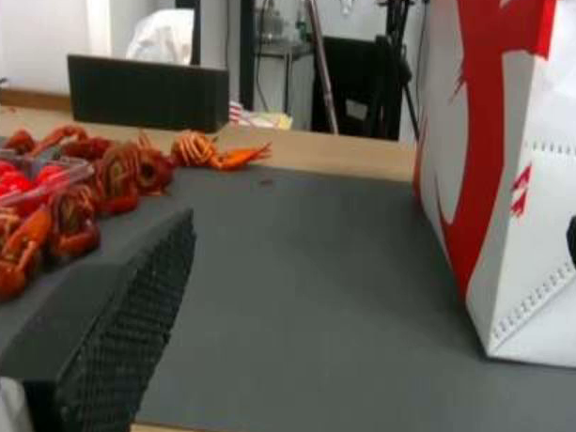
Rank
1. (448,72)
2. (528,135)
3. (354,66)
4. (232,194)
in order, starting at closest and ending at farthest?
(528,135) → (448,72) → (232,194) → (354,66)

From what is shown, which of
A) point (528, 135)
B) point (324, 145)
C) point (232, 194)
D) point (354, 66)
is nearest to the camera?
point (528, 135)

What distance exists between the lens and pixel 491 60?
0.250 m

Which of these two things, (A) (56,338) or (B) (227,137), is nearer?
(A) (56,338)

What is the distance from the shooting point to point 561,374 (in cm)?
23.3

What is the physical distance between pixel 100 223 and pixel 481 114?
324mm

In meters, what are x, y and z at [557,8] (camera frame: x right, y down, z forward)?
(0.127, -0.073, 0.198)

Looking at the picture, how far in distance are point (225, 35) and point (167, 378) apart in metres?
1.146

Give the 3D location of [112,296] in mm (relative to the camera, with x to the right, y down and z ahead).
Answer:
(-34, 12, 94)

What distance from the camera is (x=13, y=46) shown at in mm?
839

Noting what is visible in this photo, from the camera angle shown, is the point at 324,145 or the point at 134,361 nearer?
the point at 134,361

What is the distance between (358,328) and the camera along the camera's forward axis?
0.272 m

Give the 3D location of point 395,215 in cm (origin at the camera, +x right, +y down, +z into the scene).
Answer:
(10.8, 0.0, 44.8)

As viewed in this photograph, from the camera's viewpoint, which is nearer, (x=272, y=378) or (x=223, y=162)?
(x=272, y=378)

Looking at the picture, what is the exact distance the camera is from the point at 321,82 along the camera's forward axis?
2583 mm

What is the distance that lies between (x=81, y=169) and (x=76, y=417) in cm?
37.2

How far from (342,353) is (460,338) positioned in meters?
0.074

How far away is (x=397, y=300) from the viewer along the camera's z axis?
0.301 m

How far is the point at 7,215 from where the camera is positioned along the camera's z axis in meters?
0.328

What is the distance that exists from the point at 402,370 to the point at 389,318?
0.150ft

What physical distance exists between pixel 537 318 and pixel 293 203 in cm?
27.0

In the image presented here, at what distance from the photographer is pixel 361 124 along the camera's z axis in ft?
9.077

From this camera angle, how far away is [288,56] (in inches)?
76.41
